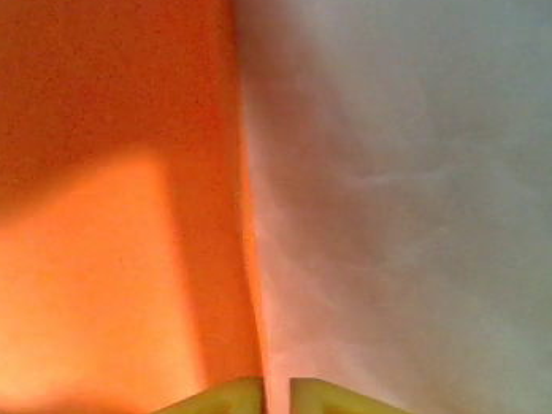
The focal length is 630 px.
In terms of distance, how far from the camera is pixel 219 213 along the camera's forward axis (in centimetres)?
10.7

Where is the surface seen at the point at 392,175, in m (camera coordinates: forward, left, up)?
(0.089, -0.017, 0.005)

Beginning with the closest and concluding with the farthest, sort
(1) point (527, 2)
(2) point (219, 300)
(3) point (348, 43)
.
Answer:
(1) point (527, 2)
(3) point (348, 43)
(2) point (219, 300)

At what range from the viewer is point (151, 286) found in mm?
113

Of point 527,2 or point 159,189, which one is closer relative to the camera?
point 527,2

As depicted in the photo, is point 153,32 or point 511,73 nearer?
point 511,73

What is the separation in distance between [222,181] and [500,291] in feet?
0.16

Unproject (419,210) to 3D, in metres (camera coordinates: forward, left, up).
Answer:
(0.087, -0.020, 0.000)

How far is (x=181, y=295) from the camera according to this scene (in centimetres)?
11.3

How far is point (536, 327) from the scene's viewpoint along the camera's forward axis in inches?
3.02

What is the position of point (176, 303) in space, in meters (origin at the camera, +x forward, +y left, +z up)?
(0.114, 0.018, -0.017)

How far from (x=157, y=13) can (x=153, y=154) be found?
0.02 meters

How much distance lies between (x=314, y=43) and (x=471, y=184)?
0.03 metres

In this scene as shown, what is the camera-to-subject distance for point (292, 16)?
0.318ft

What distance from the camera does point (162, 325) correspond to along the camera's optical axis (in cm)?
11.7

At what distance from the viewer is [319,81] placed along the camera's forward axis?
96 millimetres

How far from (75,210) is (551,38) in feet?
0.26

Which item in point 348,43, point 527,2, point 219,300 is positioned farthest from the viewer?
point 219,300

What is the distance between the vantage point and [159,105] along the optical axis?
101 mm

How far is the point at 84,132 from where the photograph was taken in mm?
102

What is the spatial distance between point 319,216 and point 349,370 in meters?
0.03

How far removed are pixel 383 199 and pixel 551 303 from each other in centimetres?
2.7

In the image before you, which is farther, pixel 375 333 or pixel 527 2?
pixel 375 333
